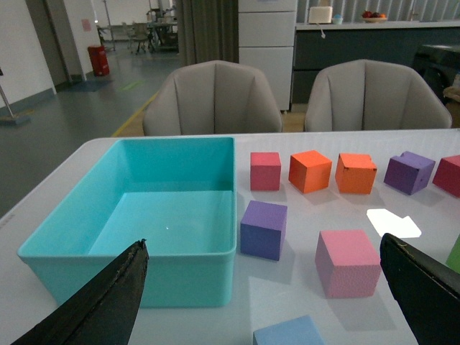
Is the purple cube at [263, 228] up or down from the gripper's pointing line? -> down
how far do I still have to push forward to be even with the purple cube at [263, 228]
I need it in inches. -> 8.8 in
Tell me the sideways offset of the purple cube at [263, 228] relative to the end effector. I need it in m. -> right 0.037 m
